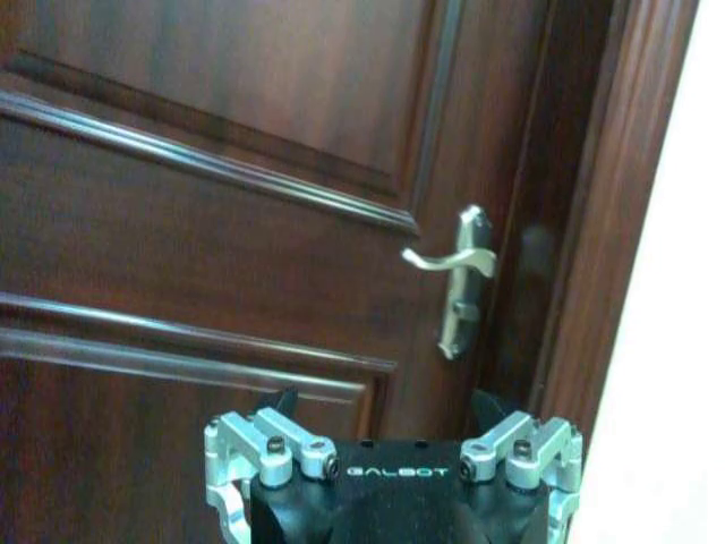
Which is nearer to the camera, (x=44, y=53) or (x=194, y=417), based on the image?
(x=44, y=53)

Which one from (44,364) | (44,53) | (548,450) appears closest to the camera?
(548,450)

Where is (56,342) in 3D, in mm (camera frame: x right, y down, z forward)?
(-309, 51, 364)

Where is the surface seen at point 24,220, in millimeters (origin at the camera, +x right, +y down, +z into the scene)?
(-320, -38, 343)

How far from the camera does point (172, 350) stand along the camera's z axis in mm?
392

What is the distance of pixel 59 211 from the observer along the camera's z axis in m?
0.348

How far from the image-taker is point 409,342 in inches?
18.19

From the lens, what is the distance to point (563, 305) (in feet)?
1.270

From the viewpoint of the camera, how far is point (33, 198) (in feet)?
1.123

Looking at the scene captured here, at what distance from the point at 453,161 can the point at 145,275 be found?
0.353 metres

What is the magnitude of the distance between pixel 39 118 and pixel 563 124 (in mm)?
523

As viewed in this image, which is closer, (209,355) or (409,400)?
(209,355)

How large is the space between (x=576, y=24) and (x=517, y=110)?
0.286ft

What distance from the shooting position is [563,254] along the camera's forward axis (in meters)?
0.393

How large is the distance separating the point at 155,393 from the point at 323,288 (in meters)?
0.198

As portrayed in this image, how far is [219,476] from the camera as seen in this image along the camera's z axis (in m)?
0.156

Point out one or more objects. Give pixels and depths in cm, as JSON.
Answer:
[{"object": "silver door handle", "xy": [459, 273], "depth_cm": 45.3}]

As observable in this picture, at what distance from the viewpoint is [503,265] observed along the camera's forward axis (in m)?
0.466
